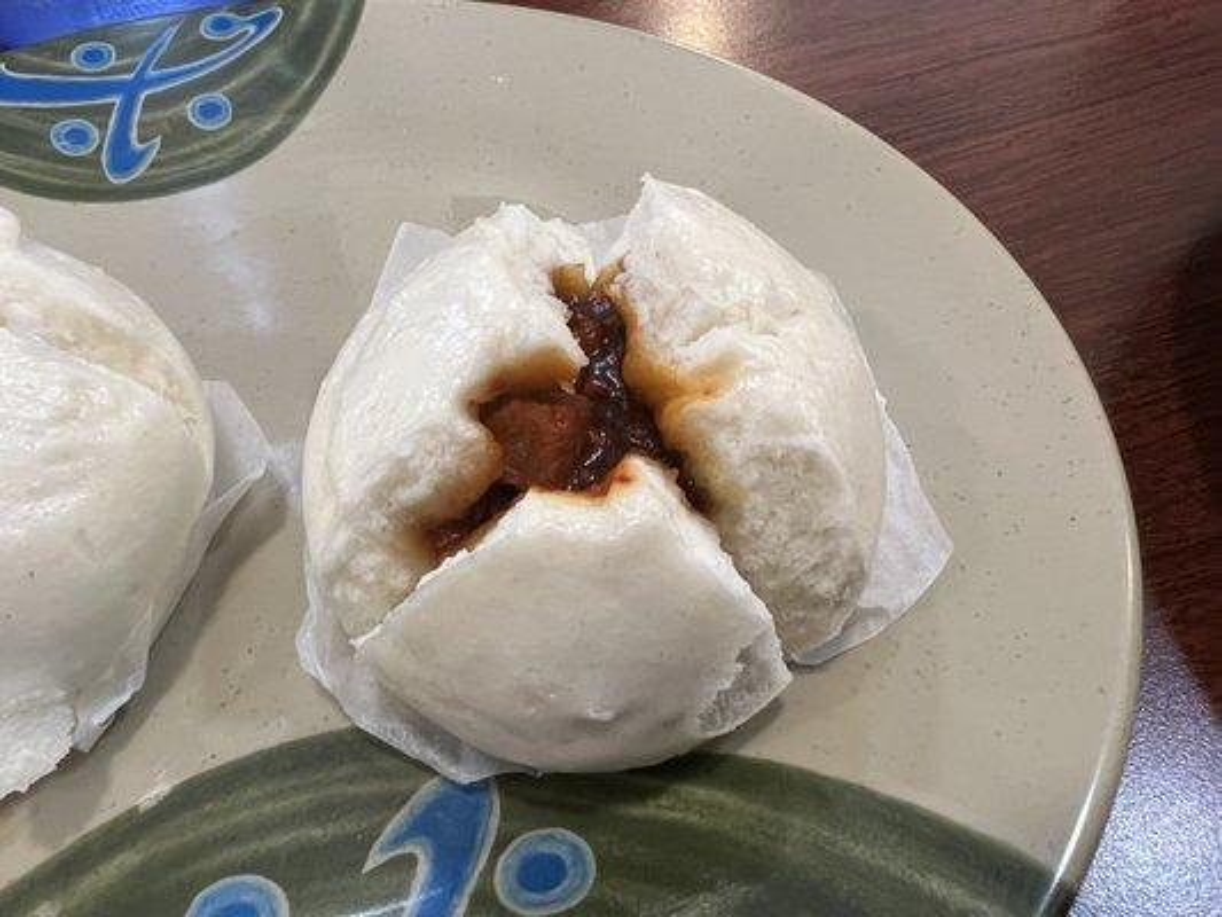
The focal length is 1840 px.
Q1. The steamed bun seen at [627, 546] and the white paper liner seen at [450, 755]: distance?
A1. 4.5 centimetres

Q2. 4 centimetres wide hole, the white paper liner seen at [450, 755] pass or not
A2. No

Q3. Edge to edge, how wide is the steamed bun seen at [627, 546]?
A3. 7.7 centimetres

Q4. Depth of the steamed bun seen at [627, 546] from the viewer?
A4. 22.7 centimetres

